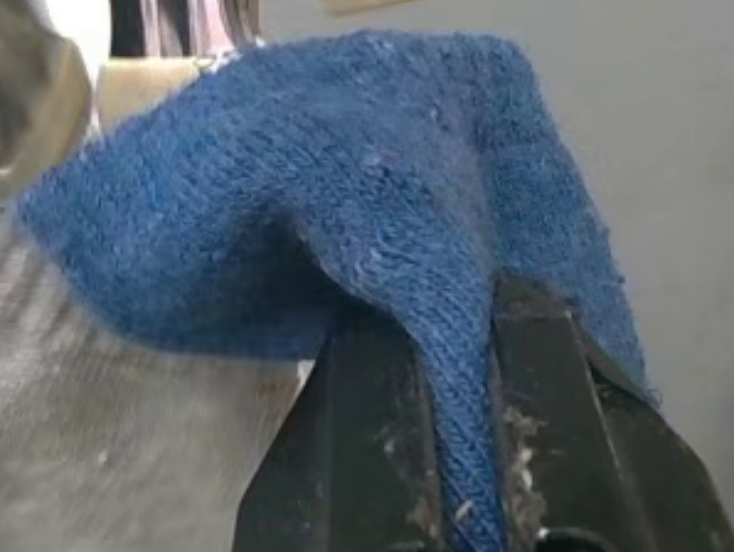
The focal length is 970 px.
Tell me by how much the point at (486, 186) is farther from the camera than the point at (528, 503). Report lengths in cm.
Roughly 4.8 centimeters
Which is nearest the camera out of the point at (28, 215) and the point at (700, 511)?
The point at (700, 511)
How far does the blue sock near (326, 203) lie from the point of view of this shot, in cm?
Roughly 8.5 centimeters
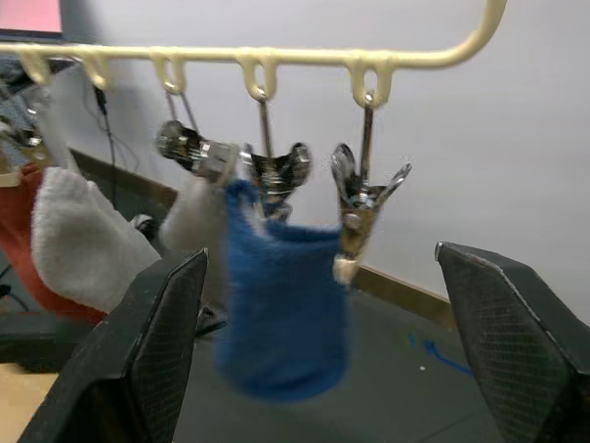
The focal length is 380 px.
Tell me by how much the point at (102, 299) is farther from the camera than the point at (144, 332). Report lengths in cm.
Roughly 14.0 centimeters
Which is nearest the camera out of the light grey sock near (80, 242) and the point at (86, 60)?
The light grey sock near (80, 242)
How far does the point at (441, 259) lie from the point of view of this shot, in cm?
Roughly 10.4 centimeters
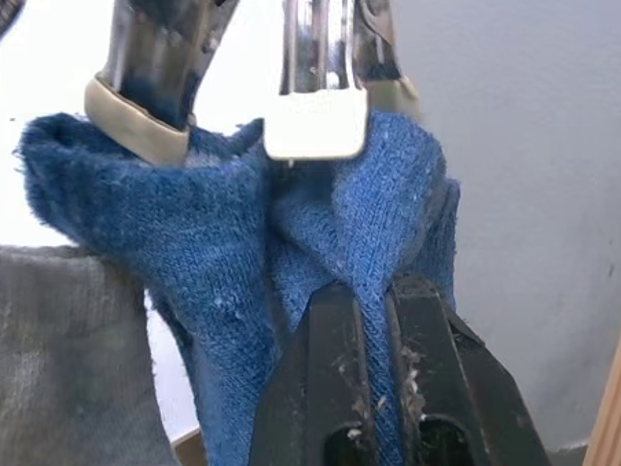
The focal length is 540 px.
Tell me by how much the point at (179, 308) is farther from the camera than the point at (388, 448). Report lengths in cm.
Roughly 3.3 centimeters
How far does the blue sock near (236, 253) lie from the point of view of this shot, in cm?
Roughly 10.6 centimeters
